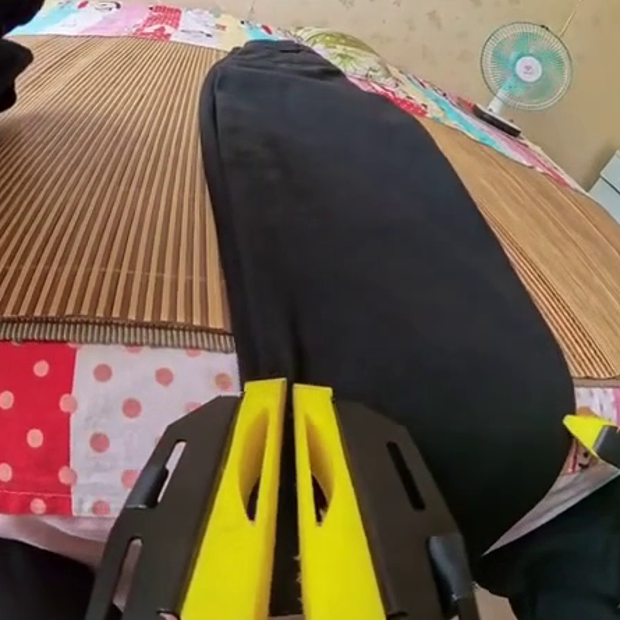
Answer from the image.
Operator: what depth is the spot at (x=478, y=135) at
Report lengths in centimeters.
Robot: About 114.7 centimeters
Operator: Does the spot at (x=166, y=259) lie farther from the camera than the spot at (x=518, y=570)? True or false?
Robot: False
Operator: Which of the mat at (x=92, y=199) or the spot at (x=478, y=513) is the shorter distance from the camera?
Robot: The spot at (x=478, y=513)
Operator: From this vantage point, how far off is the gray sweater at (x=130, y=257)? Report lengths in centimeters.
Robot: Not in this picture
